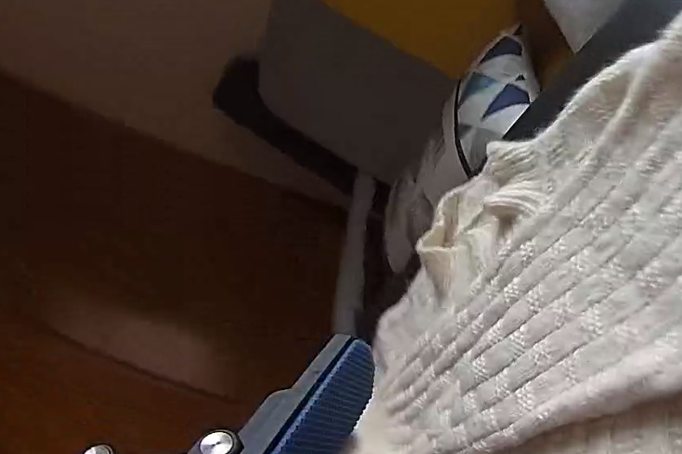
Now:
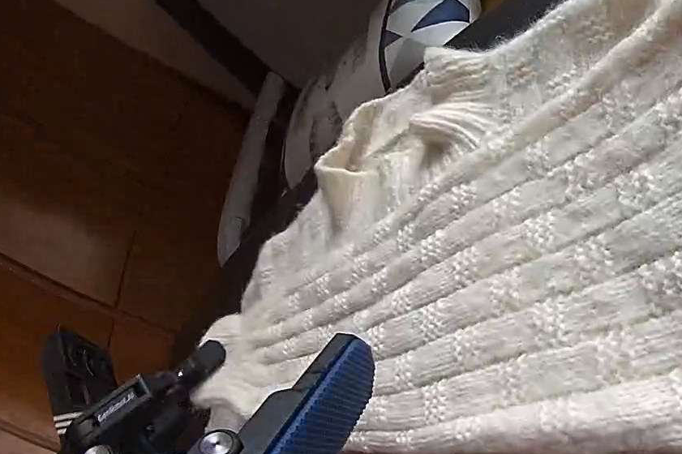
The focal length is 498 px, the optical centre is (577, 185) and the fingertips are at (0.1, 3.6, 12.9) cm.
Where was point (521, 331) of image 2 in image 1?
[574, 334]
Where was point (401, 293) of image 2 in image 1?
[494, 329]
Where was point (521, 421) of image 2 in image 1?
[577, 394]
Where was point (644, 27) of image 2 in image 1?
[623, 108]
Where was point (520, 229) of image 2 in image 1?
[567, 264]
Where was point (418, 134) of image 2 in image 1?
[492, 212]
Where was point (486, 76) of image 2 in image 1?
[533, 160]
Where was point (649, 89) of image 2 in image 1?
[631, 151]
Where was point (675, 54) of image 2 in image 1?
[643, 124]
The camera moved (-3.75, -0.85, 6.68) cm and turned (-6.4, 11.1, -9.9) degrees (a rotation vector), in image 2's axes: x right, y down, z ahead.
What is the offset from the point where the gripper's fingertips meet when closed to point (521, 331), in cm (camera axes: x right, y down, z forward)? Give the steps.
In image 1: (574, 334)
Lens distortion: small
Corrected for the turn = (574, 334) rotated by (6.4, -11.1, 9.9) degrees = (457, 267)
Disparity in x = 457 - 521 = -64 px
Pixels from centre = 457 - 577 = -120 px
Depth = (focal length * move right - pixels from centre * move ahead) / disparity = (498 * (-3.75) - (-120) * 6.68) / (-64) = (-1867.5 - (-801.6)) / (-64) = -1065.9 / (-64) = 16.7 cm
Right of the camera: about -1.9 cm
Down from the camera: about 5.1 cm
Offset = (right, down, depth) - fingertips = (-1.9, 5.1, 16.7) - (0.1, 3.6, 12.9) = (-2.0, 1.5, 3.8) cm
Is that point where the fingertips would close? no
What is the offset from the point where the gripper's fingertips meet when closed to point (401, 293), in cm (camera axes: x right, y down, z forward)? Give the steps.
In image 1: (494, 329)
Lens distortion: small
Corrected for the turn = (494, 329) rotated by (6.4, -11.1, 9.9) degrees = (374, 252)
Disparity in y = 252 - 293 = -41 px
Pixels from centre = 252 - 185 = 67 px
Depth = (focal length * move down - pixels from centre * move ahead) / disparity = (498 * (-0.85) - 67 * 6.68) / (-41) = (-423.3 - 447.56) / (-41) = -870.86 / (-41) = 21.2 cm
Right of the camera: about -8.0 cm
Down from the camera: about 4.9 cm
Offset = (right, down, depth) - fingertips = (-8.0, 4.9, 21.2) - (0.1, 3.6, 12.9) = (-8.1, 1.3, 8.3) cm
Is that point where the fingertips would close? no
